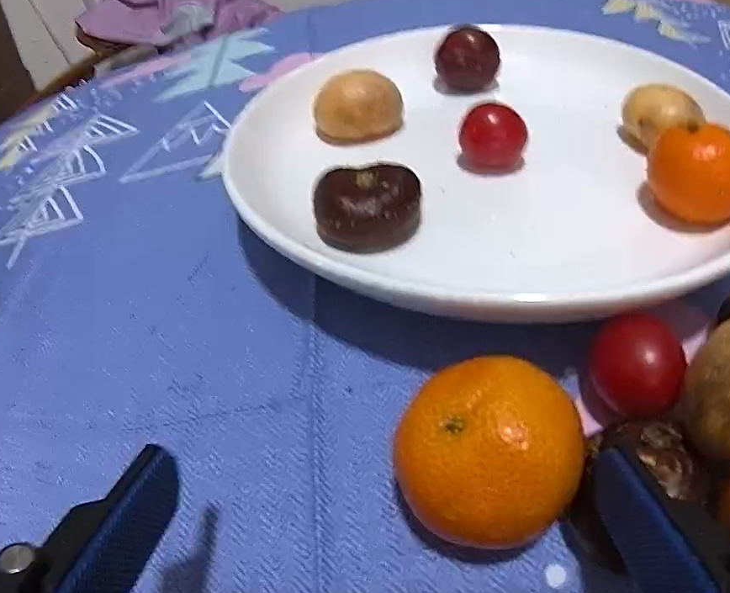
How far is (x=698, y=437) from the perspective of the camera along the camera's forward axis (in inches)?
4.12

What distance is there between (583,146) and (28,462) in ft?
0.94

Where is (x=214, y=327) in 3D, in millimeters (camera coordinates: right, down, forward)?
(-58, 12, 193)

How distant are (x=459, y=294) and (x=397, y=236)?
63 millimetres

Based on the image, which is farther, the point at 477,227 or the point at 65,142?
the point at 65,142

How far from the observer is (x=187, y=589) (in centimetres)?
12.4

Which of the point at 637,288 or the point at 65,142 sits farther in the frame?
the point at 65,142

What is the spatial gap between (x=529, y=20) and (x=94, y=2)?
1.21 meters

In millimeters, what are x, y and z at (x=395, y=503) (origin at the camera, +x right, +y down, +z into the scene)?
(8, 58, 136)

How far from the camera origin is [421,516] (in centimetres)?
11.1

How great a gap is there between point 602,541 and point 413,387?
76mm

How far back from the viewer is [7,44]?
96.8 centimetres

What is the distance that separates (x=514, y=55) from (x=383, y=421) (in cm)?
25.6

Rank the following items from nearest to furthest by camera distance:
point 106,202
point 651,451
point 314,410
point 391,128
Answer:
point 651,451
point 314,410
point 391,128
point 106,202

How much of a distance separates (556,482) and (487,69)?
0.24m

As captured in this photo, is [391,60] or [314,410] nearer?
[314,410]

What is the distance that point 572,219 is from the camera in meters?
0.20

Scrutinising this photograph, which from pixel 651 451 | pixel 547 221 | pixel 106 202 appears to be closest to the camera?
pixel 651 451

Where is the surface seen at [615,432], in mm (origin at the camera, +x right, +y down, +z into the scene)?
(65, 35, 120)

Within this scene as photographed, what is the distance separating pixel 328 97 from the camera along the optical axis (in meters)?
0.25

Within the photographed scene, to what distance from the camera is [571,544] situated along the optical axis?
119 mm

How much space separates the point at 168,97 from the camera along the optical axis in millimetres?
378

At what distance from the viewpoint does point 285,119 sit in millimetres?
260
